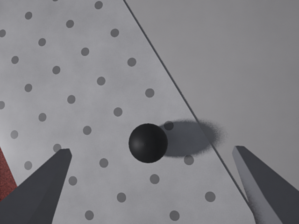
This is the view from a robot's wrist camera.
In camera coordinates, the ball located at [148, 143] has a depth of 0.181 metres.
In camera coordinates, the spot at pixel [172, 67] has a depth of 0.225 metres.
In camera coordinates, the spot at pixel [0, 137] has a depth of 0.248 metres.
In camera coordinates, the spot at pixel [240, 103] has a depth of 0.211 metres.
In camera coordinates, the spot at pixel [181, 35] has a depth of 0.227 metres.
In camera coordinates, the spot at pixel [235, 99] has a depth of 0.212 metres.
